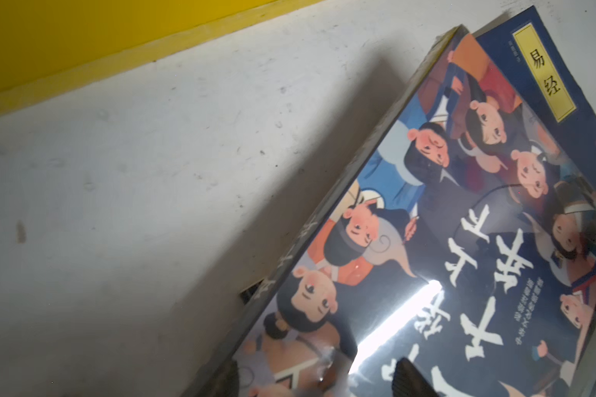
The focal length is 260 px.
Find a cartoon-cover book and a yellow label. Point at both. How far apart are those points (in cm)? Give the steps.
Cartoon-cover book: at (443, 264), depth ≈ 12.8 cm
Yellow label: at (551, 85), depth ≈ 25.2 cm
Difference across the image ≈ 22.0 cm
Depth difference = 25.2 − 12.8 = 12.4 cm
Total distance = √(difference across the image² + depth difference²) = √(22.0² + 12.4²) = 25.3 cm
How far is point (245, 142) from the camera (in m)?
0.14
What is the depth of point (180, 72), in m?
0.13
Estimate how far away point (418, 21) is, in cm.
21.2
